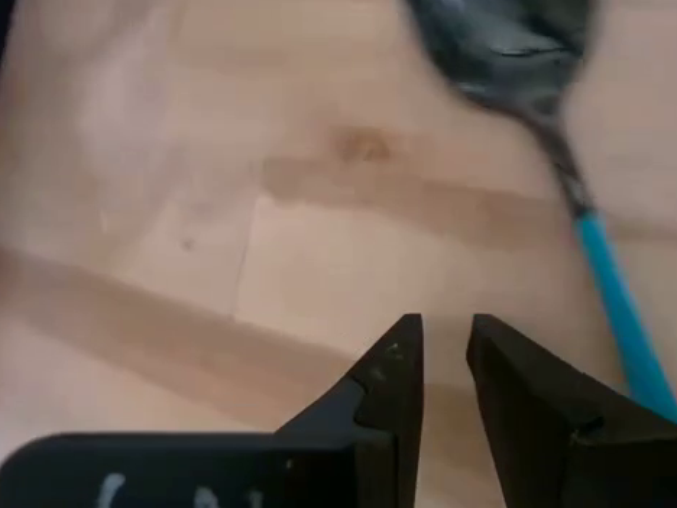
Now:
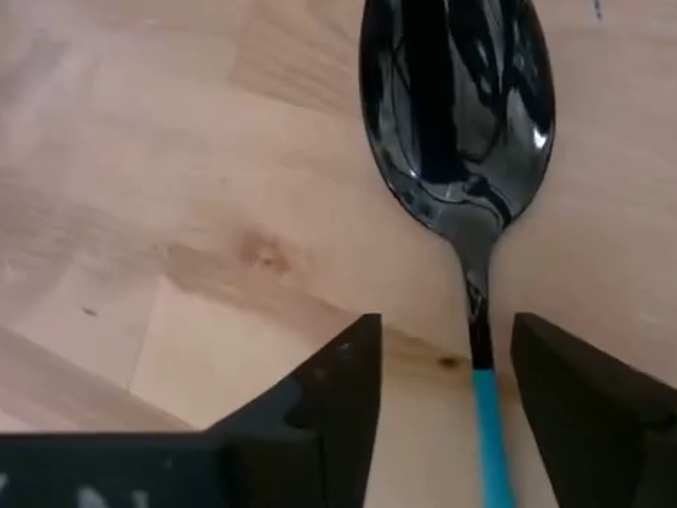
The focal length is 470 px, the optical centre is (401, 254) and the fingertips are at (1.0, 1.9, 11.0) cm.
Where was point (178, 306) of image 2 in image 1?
[278, 219]
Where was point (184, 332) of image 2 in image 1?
[286, 245]
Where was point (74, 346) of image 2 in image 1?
[173, 283]
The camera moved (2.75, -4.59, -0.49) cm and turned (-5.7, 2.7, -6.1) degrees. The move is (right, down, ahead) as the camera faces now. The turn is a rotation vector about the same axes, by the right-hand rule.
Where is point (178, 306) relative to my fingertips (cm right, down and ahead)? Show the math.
In image 1: (278, 219)
Lens distortion: small
Without the rotation = (278, 219) rotated by (5.7, -2.7, 6.1) degrees = (259, 156)
Disparity in y = 156 - 306 = -150 px
Pixels from centre = 156 - 254 = -98 px
Depth = (focal length × move down - pixels from centre × move ahead) / disparity = (470 × (-4.59) - (-98) × (-0.49)) / (-150) = (-2157.3 - 48.02) / (-150) = -2205.32 / (-150) = 14.7 cm
Right of the camera = (x - centre x) × depth / focal length = (178 - 401) × 14.7 / 470 = -7.0 cm
Down from the camera = (y - centre y) × depth / focal length = (306 - 254) × 14.7 / 470 = 1.6 cm
From the fingertips = (right, down, depth) - fingertips = (-7.0, 1.6, 14.7) - (1.0, 1.9, 11.0) = (-8.0, -0.3, 3.7) cm
Between the fingers? no
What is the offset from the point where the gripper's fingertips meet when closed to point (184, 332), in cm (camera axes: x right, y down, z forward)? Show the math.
In image 1: (286, 245)
Lens distortion: small
Without the rotation = (286, 245) rotated by (5.7, -2.7, 6.1) degrees = (265, 184)
Disparity in y = 184 - 332 = -148 px
Pixels from centre = 184 - 254 = -70 px
Depth = (focal length × move down - pixels from centre × move ahead) / disparity = (470 × (-4.59) - (-70) × (-0.49)) / (-148) = (-2157.3 - 34.3) / (-148) = -2191.6 / (-148) = 14.8 cm
Right of the camera = (x - centre x) × depth / focal length = (184 - 401) × 14.8 / 470 = -6.8 cm
Down from the camera = (y - centre y) × depth / focal length = (332 - 254) × 14.8 / 470 = 2.5 cm
From the fingertips = (right, down, depth) - fingertips = (-6.8, 2.5, 14.8) - (1.0, 1.9, 11.0) = (-7.8, 0.6, 3.8) cm
Between the fingers? no
